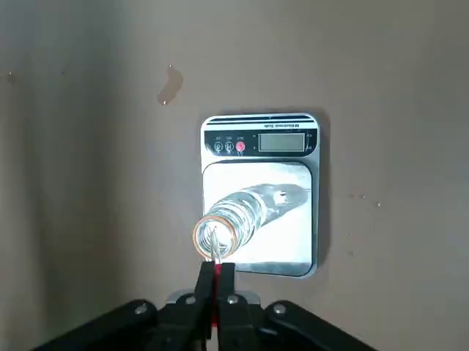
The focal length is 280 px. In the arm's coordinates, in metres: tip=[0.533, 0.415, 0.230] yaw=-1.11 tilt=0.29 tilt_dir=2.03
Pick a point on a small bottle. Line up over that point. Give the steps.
Small bottle: pixel (230, 223)
Spot straight below the gripper: (274, 204)
Gap right in the image ≈ -0.025 m
Gap up in the image ≈ 0.001 m
Image right, in the arm's axes = (cos(yaw), sin(yaw)) = (cos(-1.11), sin(-1.11)) = (0.445, -0.896)
Image up, in the arm's axes = (-sin(yaw), cos(yaw)) = (0.896, 0.445)
Move = gap right × image right + gap up × image up = -0.025 × (0.445, -0.896) + 0.001 × (0.896, 0.445) = (-0.010, 0.023) m
Goal = tip + move = (0.533, 0.415) + (-0.010, 0.023) = (0.523, 0.438) m
Distance to move = √((-0.010)² + 0.023²) = 0.025 m
Lined up to begin with (within 0.02 m)? 0.025 ≥ 0.02, so no
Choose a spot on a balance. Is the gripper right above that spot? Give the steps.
Balance: pixel (248, 150)
Spot straight below the gripper: (274, 204)
Gap right in the image ≈ -0.035 m
Gap up in the image ≈ 0.064 m
Image right, in the arm's axes = (cos(yaw), sin(yaw)) = (cos(-1.11), sin(-1.11)) = (0.445, -0.896)
Image up, in the arm's axes = (-sin(yaw), cos(yaw)) = (0.896, 0.445)
Move = gap right × image right + gap up × image up = -0.035 × (0.445, -0.896) + 0.064 × (0.896, 0.445) = (0.042, 0.060) m
Goal = tip + move = (0.533, 0.415) + (0.042, 0.060) = (0.575, 0.475) m
Distance to move = √(0.042² + 0.060²) = 0.073 m
Lined up (within 0.02 m)? 0.073 ≥ 0.02, so no
